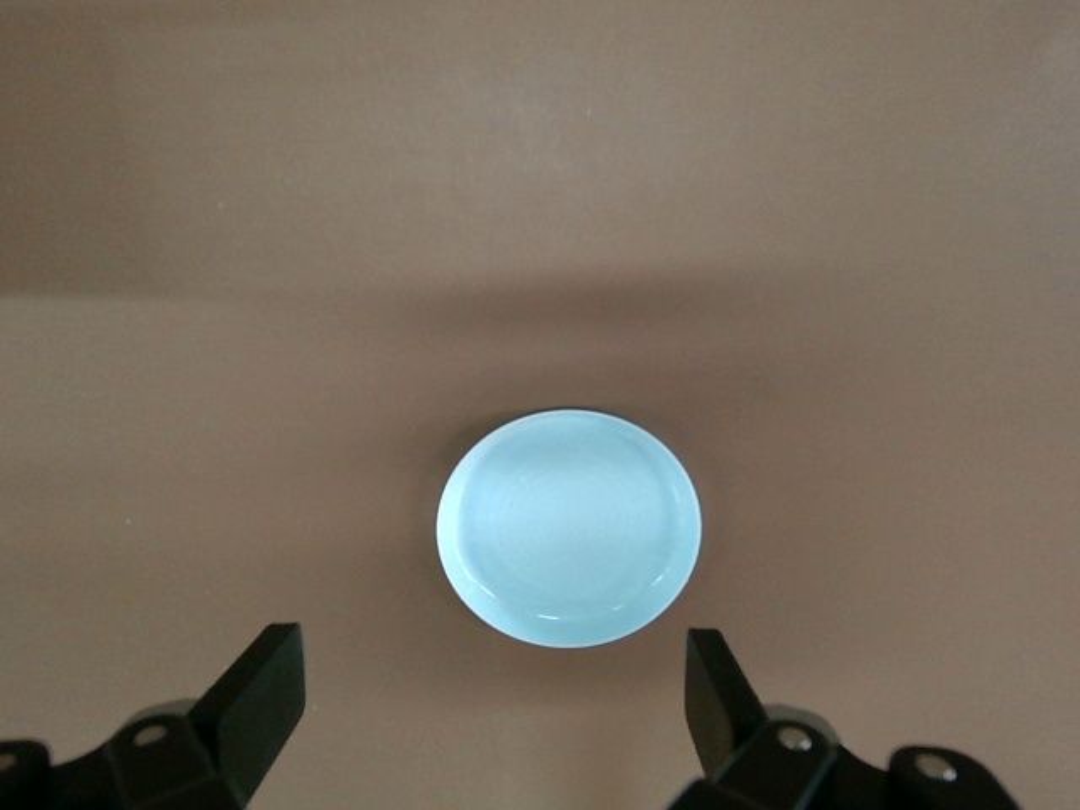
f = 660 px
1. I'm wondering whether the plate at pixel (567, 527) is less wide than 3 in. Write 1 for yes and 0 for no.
0
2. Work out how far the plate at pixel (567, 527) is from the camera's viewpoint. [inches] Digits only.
19
